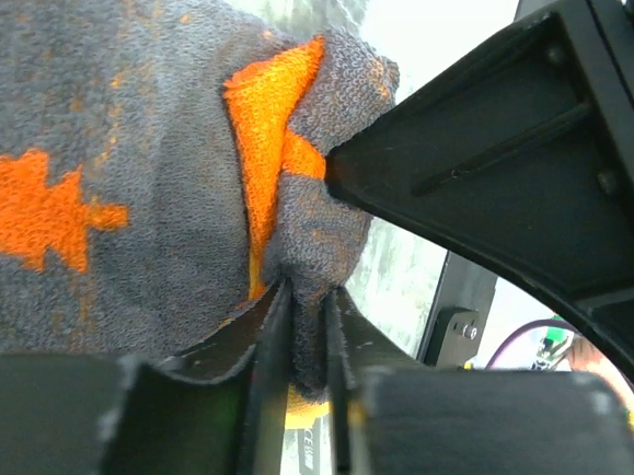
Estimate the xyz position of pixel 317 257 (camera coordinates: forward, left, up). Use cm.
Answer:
(13.2, 0.0, -0.6)

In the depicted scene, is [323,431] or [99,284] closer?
[99,284]

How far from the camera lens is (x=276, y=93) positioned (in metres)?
0.126

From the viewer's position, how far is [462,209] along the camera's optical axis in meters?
0.111

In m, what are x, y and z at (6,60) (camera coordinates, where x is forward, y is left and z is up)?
(0.087, 0.063, 0.036)

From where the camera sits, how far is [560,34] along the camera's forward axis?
3.55 inches

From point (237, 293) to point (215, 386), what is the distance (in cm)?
10.6

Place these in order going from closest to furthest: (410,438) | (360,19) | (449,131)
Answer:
(410,438)
(449,131)
(360,19)

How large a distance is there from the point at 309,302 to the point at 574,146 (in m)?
0.083

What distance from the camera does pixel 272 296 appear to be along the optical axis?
0.398ft

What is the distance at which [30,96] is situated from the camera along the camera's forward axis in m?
0.092

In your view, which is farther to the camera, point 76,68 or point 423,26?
point 423,26

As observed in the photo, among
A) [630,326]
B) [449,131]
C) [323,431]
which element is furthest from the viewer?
[323,431]

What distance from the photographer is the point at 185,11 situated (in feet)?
0.368

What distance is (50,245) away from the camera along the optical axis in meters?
0.102

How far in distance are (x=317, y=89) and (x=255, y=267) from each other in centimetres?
6.2

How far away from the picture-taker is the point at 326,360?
0.139 metres

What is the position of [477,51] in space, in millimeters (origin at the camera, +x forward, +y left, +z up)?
(98, -38, 43)

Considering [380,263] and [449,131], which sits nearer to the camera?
[449,131]

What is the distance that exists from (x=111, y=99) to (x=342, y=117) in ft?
0.203

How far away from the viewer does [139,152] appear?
11.3cm

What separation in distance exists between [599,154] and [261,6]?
102 mm

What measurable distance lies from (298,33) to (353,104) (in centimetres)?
3.8
